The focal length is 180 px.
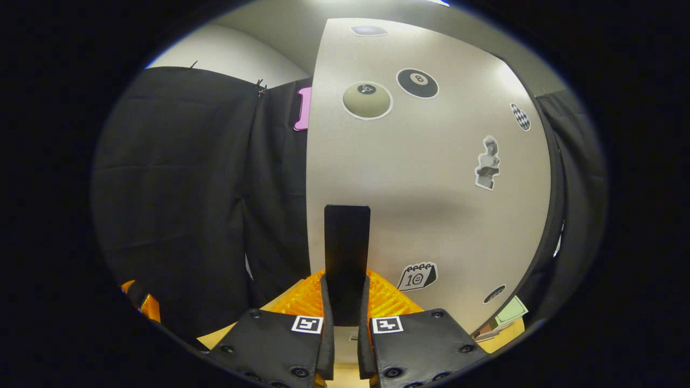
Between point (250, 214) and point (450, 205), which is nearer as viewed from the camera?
point (450, 205)

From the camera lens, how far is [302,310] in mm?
82

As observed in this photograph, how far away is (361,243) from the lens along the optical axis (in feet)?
0.455

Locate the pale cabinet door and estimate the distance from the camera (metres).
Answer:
(431,205), 0.160 metres

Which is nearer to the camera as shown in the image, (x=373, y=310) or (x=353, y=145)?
(x=373, y=310)

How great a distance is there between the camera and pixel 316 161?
0.171m

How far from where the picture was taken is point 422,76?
0.152 metres

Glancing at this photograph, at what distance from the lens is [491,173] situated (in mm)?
148

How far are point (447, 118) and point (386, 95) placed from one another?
0.078 metres

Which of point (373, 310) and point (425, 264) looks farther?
point (425, 264)

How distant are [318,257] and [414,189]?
125mm

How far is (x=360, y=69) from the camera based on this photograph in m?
0.164

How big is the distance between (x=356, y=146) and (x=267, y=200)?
1.834 ft

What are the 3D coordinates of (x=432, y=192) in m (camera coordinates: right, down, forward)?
(0.087, -0.006, 0.160)

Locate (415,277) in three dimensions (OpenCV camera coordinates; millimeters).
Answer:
(79, 102, 166)

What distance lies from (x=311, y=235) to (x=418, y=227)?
108 millimetres

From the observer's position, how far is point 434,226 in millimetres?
161

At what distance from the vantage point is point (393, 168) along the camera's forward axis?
0.553 feet
